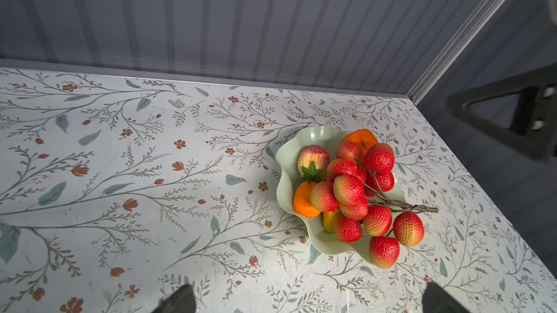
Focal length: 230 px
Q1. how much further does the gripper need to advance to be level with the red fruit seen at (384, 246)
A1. 14.3 centimetres

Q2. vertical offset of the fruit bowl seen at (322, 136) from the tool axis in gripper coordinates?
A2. 5.5 centimetres down

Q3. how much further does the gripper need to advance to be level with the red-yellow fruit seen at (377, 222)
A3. 16.6 centimetres

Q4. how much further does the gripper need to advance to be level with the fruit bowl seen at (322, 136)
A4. 33.1 centimetres

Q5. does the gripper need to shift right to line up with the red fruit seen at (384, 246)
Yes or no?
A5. yes

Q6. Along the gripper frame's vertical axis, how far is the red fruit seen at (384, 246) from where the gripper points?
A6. 11.8 centimetres down

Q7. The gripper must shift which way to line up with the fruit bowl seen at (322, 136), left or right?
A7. right

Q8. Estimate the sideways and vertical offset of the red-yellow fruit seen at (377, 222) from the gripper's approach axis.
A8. 8.9 centimetres right; 10.2 centimetres down

